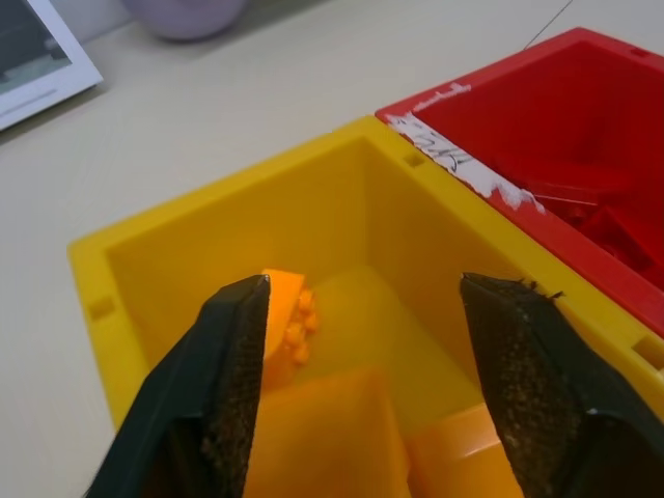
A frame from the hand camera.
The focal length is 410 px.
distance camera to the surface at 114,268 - 13.4 centimetres
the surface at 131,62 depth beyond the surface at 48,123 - 5.1 centimetres
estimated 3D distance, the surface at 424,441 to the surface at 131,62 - 42.2 centimetres
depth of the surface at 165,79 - 36.4 centimetres
